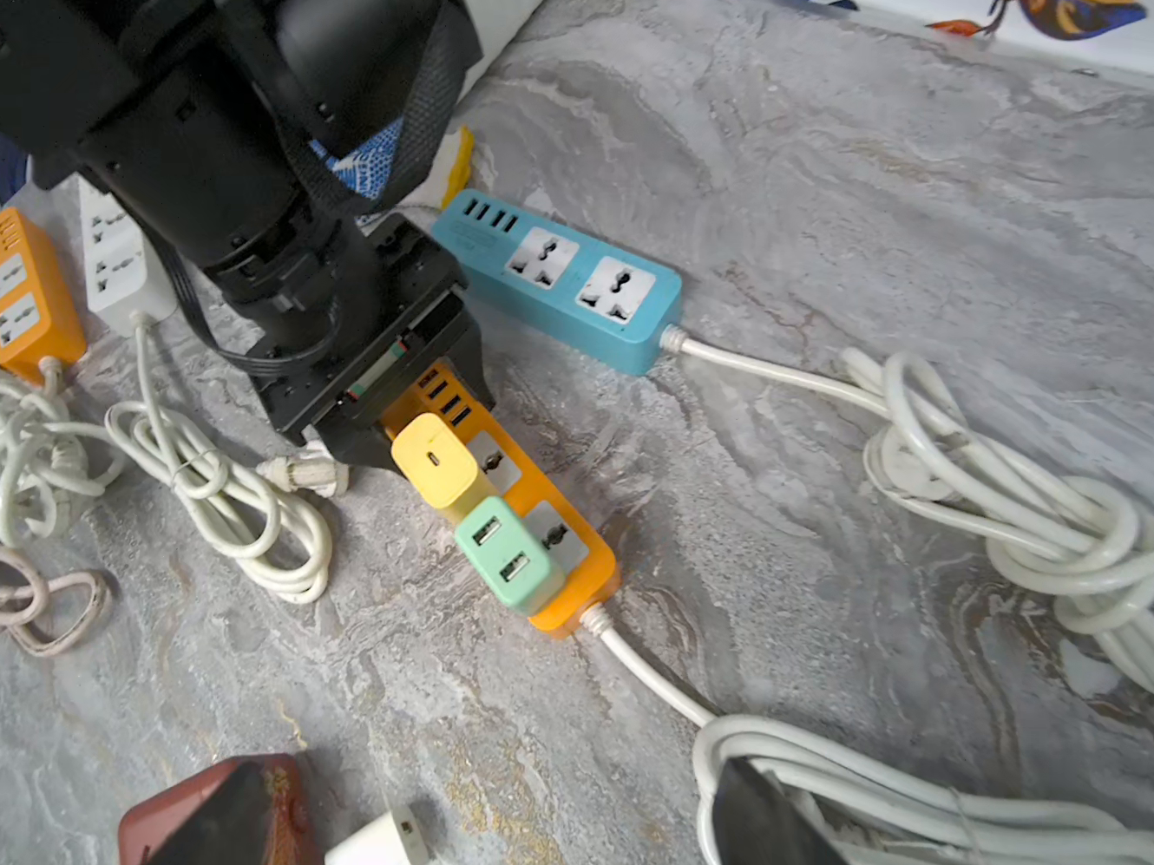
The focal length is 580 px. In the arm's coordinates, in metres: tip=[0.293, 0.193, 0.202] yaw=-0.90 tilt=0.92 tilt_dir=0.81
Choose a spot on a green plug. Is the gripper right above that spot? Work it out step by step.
Green plug: at (504, 554)
Spot straight below the gripper: (578, 776)
Offset right in the image ≈ -0.022 m
Offset up in the image ≈ 0.077 m
Image right, in the arm's axes = (cos(yaw), sin(yaw)) = (cos(-0.90), sin(-0.90)) = (0.622, -0.783)
Image up, in the arm's axes = (-sin(yaw), cos(yaw)) = (0.783, 0.622)
Move = offset right · image right + offset up · image up = -0.022 · (0.622, -0.783) + 0.077 · (0.783, 0.622) = (0.047, 0.065) m
Goal = tip + move = (0.293, 0.193) + (0.047, 0.065) = (0.340, 0.258) m
Length of the move = √(0.047² + 0.065²) = 0.080 m
Lined up (within 0.02 m)? 0.080 ≥ 0.02, so no
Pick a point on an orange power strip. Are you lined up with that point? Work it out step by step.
Orange power strip: at (575, 599)
Spot straight below the gripper: (578, 776)
Offset right in the image ≈ 0.004 m
Offset up in the image ≈ 0.067 m
Image right, in the arm's axes = (cos(yaw), sin(yaw)) = (cos(-0.90), sin(-0.90)) = (0.622, -0.783)
Image up, in the arm's axes = (-sin(yaw), cos(yaw)) = (0.783, 0.622)
Move = offset right · image right + offset up · image up = 0.004 · (0.622, -0.783) + 0.067 · (0.783, 0.622) = (0.055, 0.039) m
Goal = tip + move = (0.293, 0.193) + (0.055, 0.039) = (0.348, 0.232) m
Length of the move = √(0.055² + 0.039²) = 0.067 m
Lined up (within 0.02 m)? 0.067 ≥ 0.02, so no
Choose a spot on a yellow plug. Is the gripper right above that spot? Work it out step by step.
Yellow plug: at (436, 461)
Spot straight below the gripper: (578, 776)
Offset right in the image ≈ -0.051 m
Offset up in the image ≈ 0.116 m
Image right, in the arm's axes = (cos(yaw), sin(yaw)) = (cos(-0.90), sin(-0.90)) = (0.622, -0.783)
Image up, in the arm's axes = (-sin(yaw), cos(yaw)) = (0.783, 0.622)
Move = offset right · image right + offset up · image up = -0.051 · (0.622, -0.783) + 0.116 · (0.783, 0.622) = (0.059, 0.112) m
Goal = tip + move = (0.293, 0.193) + (0.059, 0.112) = (0.352, 0.305) m
Length of the move = √(0.059² + 0.112²) = 0.127 m
Lined up (within 0.02 m)? 0.127 ≥ 0.02, so no
